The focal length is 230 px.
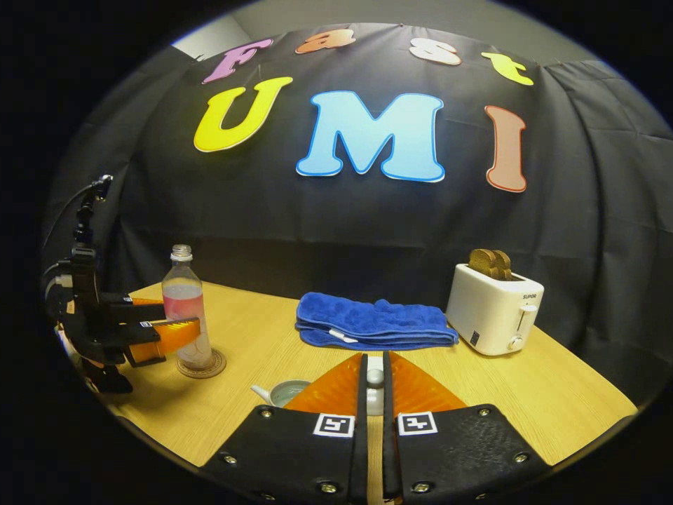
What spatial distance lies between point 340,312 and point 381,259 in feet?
0.612

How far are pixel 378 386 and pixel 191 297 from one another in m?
0.270

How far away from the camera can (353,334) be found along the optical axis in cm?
41.8

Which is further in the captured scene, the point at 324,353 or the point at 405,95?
the point at 405,95

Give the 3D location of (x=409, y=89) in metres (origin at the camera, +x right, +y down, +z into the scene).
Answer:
(0.188, -0.566, 0.482)

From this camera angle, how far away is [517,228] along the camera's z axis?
1.609 feet

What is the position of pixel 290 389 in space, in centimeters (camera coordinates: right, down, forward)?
(-6.1, 17.7, 21.2)

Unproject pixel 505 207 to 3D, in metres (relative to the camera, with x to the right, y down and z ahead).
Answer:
(0.465, -0.151, 0.488)

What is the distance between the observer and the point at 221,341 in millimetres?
376

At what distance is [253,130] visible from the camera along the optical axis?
1.741 ft

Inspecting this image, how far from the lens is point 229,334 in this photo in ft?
1.334

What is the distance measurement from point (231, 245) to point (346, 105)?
0.570 meters

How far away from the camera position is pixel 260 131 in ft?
1.827

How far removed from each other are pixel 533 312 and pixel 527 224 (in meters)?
0.367

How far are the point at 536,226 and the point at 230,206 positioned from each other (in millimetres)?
928

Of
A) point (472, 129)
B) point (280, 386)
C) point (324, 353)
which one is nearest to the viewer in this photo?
point (280, 386)

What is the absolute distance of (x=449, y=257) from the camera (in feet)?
1.778

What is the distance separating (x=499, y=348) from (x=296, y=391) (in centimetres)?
36.3

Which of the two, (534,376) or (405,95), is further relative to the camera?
(405,95)

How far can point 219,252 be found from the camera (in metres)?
0.644

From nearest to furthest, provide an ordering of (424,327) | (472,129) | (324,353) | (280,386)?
(280,386), (324,353), (424,327), (472,129)

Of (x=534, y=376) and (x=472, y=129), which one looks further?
(x=472, y=129)

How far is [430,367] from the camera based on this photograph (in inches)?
12.73
